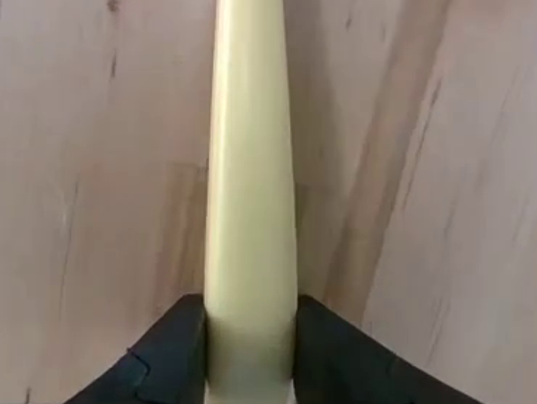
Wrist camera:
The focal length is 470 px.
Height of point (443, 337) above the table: 0.0 cm.
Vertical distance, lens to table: 9.9 cm.
